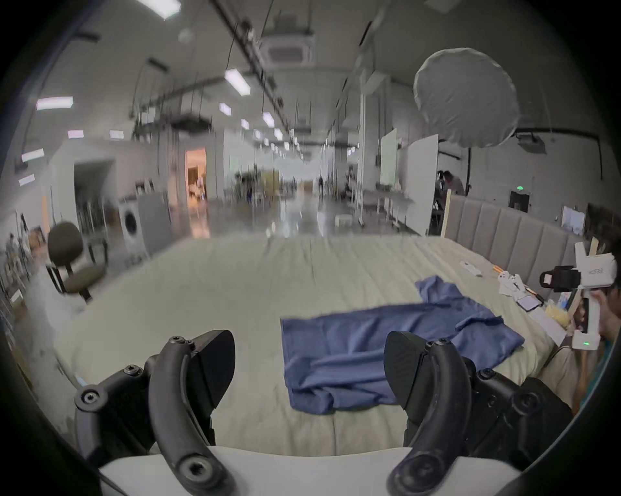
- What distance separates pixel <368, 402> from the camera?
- Approximately 23 cm.
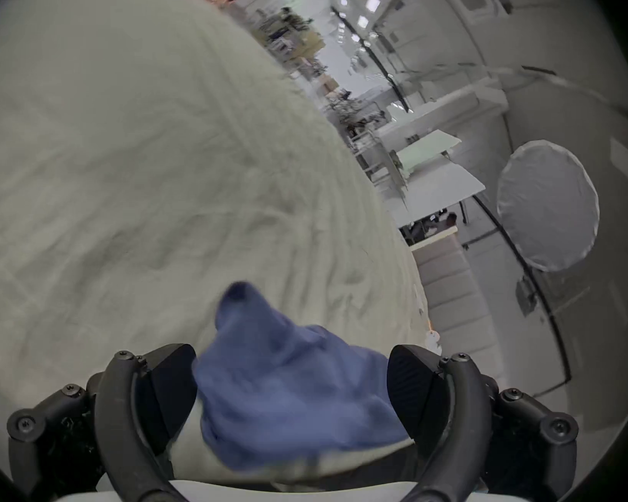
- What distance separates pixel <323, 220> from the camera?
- Approximately 32 cm.
